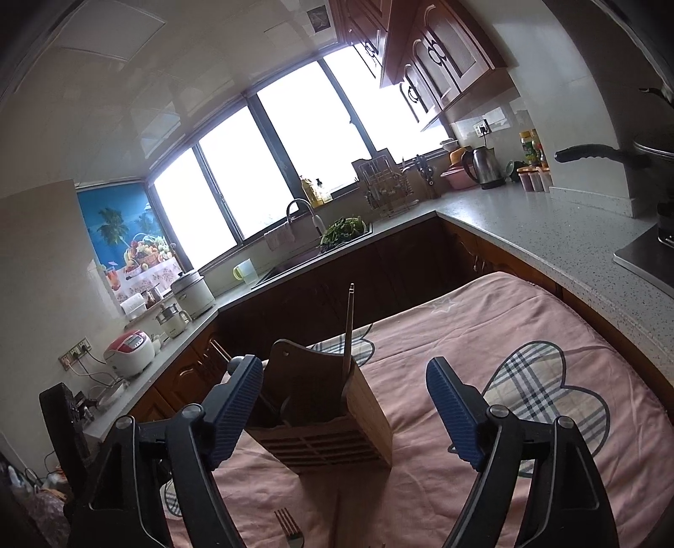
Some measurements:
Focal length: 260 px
Input: Depth ordering question: the surface at (165, 191) in front of the surface at (319, 273) relative to the camera?
Output: no
Input: Which of the surface at (386, 243) and the surface at (212, 300) is at the front, depth-wise? Use a full sentence.
Output: Weighing the surface at (386, 243) against the surface at (212, 300) for camera distance, the nearer is the surface at (386, 243).
Input: Pick the nearer of the surface at (351, 476) and the surface at (359, 298). Use a full sentence.
Output: Of the surface at (351, 476) and the surface at (359, 298), the camera is closer to the surface at (351, 476).
Input: the depth at the surface at (150, 394)? Use a full sentence.
Output: Measured from the camera, the surface at (150, 394) is 0.87 metres away.
